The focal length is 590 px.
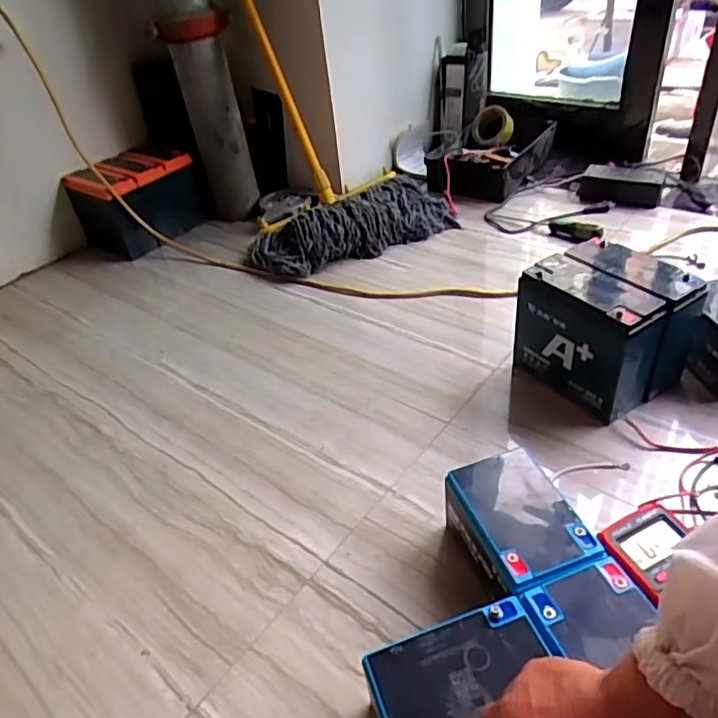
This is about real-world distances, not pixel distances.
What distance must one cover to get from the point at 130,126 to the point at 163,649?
1.222 m

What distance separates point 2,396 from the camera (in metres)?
0.999

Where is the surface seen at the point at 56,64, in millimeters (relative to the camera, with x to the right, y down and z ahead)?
(-663, -645, 1292)

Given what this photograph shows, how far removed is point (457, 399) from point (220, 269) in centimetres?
64.2

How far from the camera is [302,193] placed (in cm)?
142.9

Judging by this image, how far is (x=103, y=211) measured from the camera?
129.5 centimetres

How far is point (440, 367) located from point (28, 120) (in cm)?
100.2

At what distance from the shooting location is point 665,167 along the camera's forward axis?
1233 mm

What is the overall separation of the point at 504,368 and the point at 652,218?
577 millimetres

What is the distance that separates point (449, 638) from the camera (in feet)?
1.662

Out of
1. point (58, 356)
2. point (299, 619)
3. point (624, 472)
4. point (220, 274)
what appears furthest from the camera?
point (220, 274)

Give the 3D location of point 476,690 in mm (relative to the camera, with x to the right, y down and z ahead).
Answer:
(95, 267, 474)

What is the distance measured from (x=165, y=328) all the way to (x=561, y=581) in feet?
2.715

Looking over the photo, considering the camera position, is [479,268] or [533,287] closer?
[533,287]

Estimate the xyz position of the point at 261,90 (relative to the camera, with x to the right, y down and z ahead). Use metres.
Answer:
(-0.224, -0.618, 1.356)

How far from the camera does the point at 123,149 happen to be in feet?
4.776

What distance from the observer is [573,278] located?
756mm

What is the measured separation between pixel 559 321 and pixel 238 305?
2.004 ft

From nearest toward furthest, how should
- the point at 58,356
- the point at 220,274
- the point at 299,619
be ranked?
the point at 299,619 < the point at 58,356 < the point at 220,274

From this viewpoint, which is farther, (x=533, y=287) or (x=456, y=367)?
(x=456, y=367)

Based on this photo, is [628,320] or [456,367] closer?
[628,320]

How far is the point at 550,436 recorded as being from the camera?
78.2cm

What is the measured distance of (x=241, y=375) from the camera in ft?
3.192
